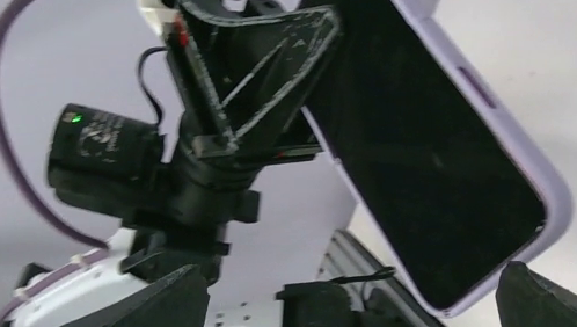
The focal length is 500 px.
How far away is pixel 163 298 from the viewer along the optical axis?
11.7 centimetres

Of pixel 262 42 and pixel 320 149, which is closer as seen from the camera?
pixel 262 42

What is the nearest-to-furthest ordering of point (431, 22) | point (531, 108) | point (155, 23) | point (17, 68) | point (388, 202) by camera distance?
point (431, 22)
point (388, 202)
point (155, 23)
point (531, 108)
point (17, 68)

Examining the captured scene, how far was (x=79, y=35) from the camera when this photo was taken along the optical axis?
725mm

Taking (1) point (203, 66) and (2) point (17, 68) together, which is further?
(2) point (17, 68)

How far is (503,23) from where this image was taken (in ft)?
1.919

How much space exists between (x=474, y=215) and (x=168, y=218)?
24.6cm

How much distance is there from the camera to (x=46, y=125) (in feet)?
2.422

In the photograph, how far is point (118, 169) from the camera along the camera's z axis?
319 millimetres

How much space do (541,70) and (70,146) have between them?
429mm

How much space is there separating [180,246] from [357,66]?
218mm

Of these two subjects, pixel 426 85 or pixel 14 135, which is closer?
pixel 426 85

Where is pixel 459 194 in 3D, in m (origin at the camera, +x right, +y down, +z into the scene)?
(0.058, 0.010, 0.163)

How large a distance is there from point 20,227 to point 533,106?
27.35 inches

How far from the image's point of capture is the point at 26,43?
71.6 cm

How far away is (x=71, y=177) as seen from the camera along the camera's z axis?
0.317 m

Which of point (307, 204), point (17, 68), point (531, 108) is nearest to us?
point (531, 108)

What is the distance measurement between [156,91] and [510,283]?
685 mm

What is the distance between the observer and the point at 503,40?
1.880 ft

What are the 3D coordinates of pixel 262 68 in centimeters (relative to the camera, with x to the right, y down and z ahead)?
(-1.1, -4.3, 24.0)

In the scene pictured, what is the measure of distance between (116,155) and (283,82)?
138mm

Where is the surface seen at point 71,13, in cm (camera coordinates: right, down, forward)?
(-27.8, -19.3, 71.9)

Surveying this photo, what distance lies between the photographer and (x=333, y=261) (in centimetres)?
82.7
